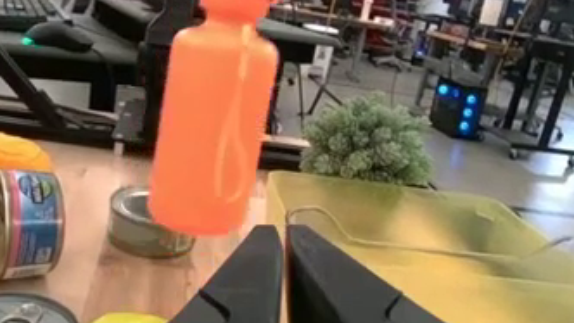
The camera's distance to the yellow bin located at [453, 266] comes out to forty-two centimetres.
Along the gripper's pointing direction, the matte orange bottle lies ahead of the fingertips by twenty-six centimetres.
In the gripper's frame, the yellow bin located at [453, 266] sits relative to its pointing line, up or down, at seventeen centimetres down.
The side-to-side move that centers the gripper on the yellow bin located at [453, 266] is sixteen centimetres to the right.
